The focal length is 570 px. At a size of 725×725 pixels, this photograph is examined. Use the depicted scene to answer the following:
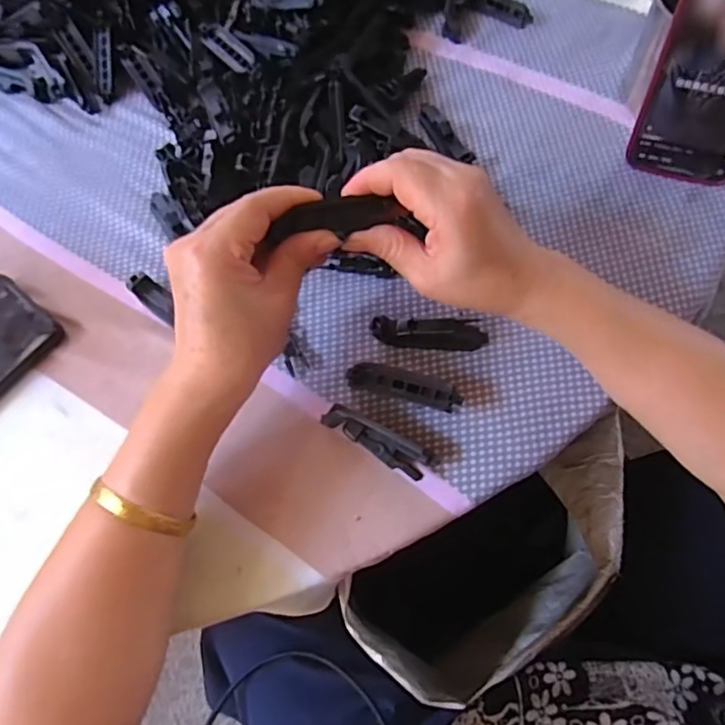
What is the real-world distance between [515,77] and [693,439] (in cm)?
30.9

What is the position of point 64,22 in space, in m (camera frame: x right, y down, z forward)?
(-0.240, -0.277, 0.484)

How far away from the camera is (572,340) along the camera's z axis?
321 millimetres

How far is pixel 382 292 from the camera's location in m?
0.393

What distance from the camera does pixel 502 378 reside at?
0.364m

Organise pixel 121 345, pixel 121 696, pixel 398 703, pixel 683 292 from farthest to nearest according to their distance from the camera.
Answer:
1. pixel 398 703
2. pixel 121 345
3. pixel 683 292
4. pixel 121 696

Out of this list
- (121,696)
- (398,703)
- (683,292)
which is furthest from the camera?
(398,703)

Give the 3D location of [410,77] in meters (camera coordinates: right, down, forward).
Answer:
(0.039, -0.228, 0.451)

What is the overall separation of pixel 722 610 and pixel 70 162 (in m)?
0.656

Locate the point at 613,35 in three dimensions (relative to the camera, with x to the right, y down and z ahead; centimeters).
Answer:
(19.9, -26.0, 43.3)

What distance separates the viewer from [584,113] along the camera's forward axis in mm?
425

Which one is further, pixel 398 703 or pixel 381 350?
pixel 398 703

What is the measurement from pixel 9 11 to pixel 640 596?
2.495 ft

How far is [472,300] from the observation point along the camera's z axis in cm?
30.7

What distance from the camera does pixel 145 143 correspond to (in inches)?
18.20

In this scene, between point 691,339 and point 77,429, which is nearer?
point 691,339

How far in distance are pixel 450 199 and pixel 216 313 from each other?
0.420 ft

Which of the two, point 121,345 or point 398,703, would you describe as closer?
point 121,345

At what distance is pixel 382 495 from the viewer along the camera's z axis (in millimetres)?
344

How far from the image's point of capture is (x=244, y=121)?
39.9 centimetres

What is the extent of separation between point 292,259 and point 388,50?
254 millimetres

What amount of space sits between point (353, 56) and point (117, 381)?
287mm

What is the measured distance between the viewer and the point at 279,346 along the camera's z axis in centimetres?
30.9
